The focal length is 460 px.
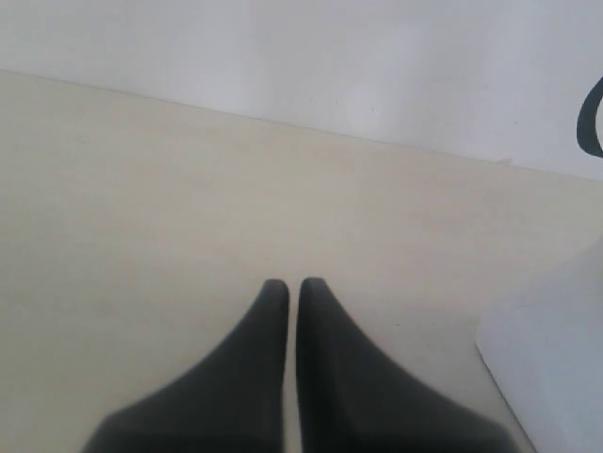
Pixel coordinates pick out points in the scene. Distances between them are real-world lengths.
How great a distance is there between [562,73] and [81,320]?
687 mm

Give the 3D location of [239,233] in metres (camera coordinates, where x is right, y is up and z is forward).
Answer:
(-0.059, -0.028, 0.460)

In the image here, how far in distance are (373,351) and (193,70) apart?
635 millimetres

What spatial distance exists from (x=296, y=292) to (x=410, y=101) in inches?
24.84

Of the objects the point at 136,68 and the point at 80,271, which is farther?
the point at 136,68

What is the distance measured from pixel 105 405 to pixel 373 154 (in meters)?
0.500

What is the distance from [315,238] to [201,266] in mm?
127

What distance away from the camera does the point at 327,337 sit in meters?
0.086

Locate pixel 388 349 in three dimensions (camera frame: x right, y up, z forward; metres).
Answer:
(0.072, -0.117, 0.379)

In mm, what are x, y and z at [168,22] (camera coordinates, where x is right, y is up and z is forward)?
(-173, 242, 617)

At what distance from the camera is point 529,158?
0.753 meters

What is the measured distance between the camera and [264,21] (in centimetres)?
61.8

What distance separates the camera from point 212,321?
36.1 cm

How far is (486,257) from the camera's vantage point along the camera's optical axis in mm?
526

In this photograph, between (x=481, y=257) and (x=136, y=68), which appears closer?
(x=481, y=257)

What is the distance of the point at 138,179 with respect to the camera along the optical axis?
50.6 cm

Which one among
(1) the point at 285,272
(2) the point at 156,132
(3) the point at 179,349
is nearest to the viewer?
(3) the point at 179,349

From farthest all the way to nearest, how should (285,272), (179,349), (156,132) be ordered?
(156,132)
(285,272)
(179,349)

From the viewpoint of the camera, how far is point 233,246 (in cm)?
44.1

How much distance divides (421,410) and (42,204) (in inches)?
18.15

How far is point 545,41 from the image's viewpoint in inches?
25.40

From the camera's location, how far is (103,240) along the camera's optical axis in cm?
41.4

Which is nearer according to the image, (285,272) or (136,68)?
(285,272)
